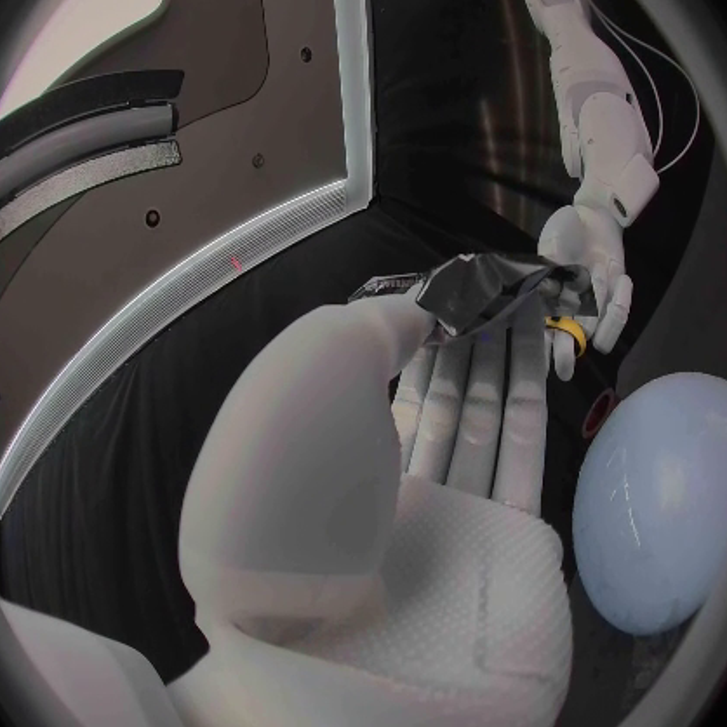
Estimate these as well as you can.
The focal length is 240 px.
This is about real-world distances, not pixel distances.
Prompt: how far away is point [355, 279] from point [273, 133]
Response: Roughly 0.785 m

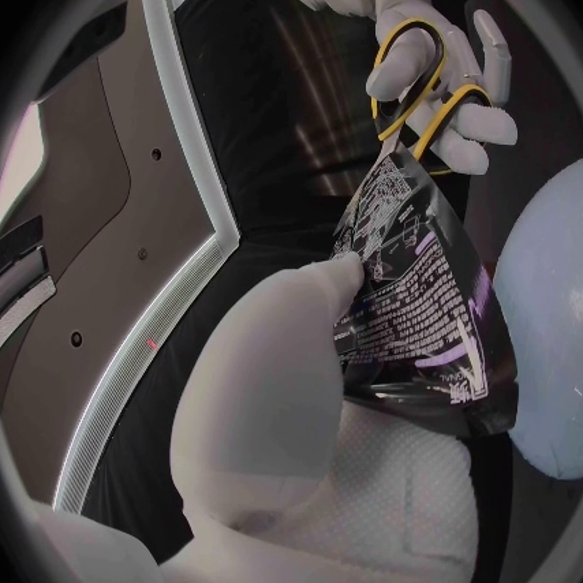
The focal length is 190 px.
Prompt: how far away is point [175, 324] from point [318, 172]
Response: Roughly 1.301 m

